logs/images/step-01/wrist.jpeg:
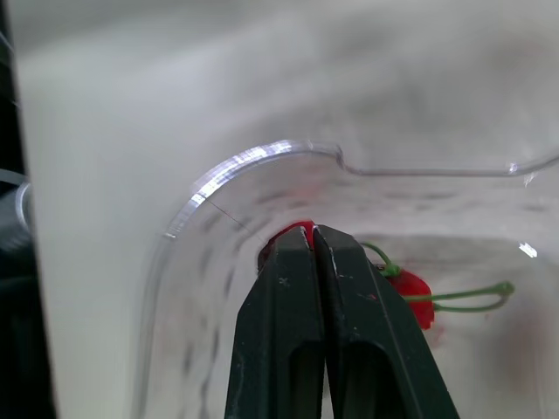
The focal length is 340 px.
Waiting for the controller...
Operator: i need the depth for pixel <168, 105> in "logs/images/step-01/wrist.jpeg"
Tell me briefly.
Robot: Pixel <168, 105> in "logs/images/step-01/wrist.jpeg" lies at roughly 18.8 centimetres from the camera.
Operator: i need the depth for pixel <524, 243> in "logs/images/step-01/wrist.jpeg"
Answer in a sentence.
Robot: The range from the camera to pixel <524, 243> in "logs/images/step-01/wrist.jpeg" is 14.3 centimetres.
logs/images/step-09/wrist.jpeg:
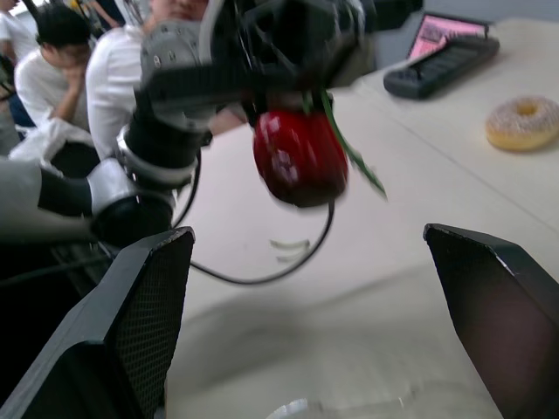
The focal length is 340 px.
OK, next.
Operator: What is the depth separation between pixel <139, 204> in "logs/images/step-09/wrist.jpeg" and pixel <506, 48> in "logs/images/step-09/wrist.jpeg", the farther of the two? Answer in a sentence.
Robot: The distance from the camera to pixel <506, 48> in "logs/images/step-09/wrist.jpeg" exceeds that to pixel <139, 204> in "logs/images/step-09/wrist.jpeg" by 33.8 centimetres.
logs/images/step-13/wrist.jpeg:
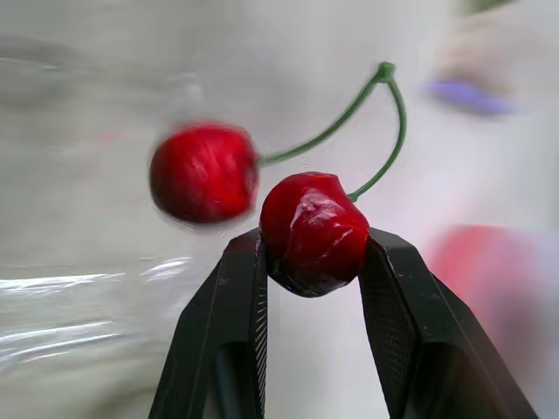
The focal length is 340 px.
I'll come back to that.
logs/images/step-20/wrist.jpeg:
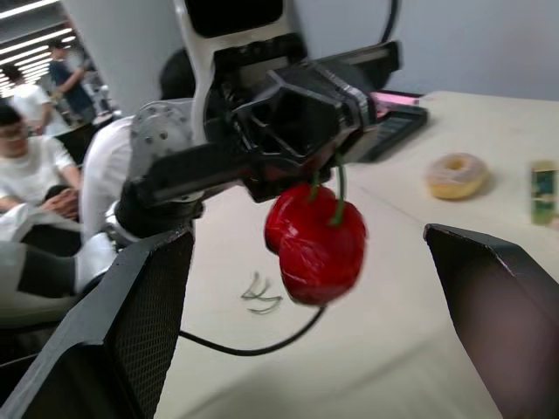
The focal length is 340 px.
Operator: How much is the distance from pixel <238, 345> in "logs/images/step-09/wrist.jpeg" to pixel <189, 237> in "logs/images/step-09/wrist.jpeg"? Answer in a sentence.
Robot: Measured in 3D, the distance from pixel <238, 345> in "logs/images/step-09/wrist.jpeg" to pixel <189, 237> in "logs/images/step-09/wrist.jpeg" is 25.3 centimetres.
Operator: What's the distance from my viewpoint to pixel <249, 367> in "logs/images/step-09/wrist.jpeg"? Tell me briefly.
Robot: From the lens, pixel <249, 367> in "logs/images/step-09/wrist.jpeg" is about 30.2 centimetres away.
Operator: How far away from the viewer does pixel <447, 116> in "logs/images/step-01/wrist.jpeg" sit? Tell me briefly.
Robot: Pixel <447, 116> in "logs/images/step-01/wrist.jpeg" lies at roughly 16.1 centimetres from the camera.
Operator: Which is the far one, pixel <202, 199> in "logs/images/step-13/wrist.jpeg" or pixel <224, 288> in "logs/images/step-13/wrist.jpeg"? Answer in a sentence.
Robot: Of pixel <202, 199> in "logs/images/step-13/wrist.jpeg" and pixel <224, 288> in "logs/images/step-13/wrist.jpeg", the more distant from the viewpoint is pixel <202, 199> in "logs/images/step-13/wrist.jpeg".
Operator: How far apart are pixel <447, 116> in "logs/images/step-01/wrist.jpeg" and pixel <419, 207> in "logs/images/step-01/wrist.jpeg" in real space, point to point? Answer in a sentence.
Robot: The vector from pixel <447, 116> in "logs/images/step-01/wrist.jpeg" to pixel <419, 207> in "logs/images/step-01/wrist.jpeg" has a length of 4.7 centimetres.
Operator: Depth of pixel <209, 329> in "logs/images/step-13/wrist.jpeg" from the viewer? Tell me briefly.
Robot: The camera is separated from pixel <209, 329> in "logs/images/step-13/wrist.jpeg" by 6.2 centimetres.
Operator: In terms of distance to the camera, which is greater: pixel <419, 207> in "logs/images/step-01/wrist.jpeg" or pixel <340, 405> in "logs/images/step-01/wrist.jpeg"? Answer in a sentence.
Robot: Looking at pixel <419, 207> in "logs/images/step-01/wrist.jpeg" and pixel <340, 405> in "logs/images/step-01/wrist.jpeg", the one further back is pixel <419, 207> in "logs/images/step-01/wrist.jpeg".
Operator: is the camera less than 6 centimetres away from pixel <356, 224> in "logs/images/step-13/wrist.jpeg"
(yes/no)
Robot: no
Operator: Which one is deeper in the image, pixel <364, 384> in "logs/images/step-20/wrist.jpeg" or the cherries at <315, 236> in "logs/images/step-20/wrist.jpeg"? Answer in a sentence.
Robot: Of the cherries at <315, 236> in "logs/images/step-20/wrist.jpeg" and pixel <364, 384> in "logs/images/step-20/wrist.jpeg", the more remote from the camera is pixel <364, 384> in "logs/images/step-20/wrist.jpeg".
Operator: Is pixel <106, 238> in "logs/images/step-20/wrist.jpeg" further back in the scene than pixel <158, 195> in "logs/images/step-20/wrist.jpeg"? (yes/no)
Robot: yes
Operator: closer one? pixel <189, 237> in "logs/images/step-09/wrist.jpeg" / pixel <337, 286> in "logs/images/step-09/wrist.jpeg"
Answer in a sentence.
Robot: For pixel <189, 237> in "logs/images/step-09/wrist.jpeg" versus pixel <337, 286> in "logs/images/step-09/wrist.jpeg", closer to the camera is pixel <189, 237> in "logs/images/step-09/wrist.jpeg".
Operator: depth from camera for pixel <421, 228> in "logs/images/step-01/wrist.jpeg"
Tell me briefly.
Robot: Pixel <421, 228> in "logs/images/step-01/wrist.jpeg" appears at a camera distance of 15.2 centimetres.
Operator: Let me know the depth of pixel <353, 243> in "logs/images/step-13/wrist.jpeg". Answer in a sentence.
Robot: The distance between the lens and pixel <353, 243> in "logs/images/step-13/wrist.jpeg" is 8.2 centimetres.
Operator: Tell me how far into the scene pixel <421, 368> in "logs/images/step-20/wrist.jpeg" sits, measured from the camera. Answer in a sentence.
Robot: By my estimate, pixel <421, 368> in "logs/images/step-20/wrist.jpeg" is 29.2 centimetres from the camera.
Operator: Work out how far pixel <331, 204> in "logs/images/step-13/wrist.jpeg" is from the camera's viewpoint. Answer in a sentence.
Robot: Seen from the camera, pixel <331, 204> in "logs/images/step-13/wrist.jpeg" lies at a depth of 8.6 centimetres.
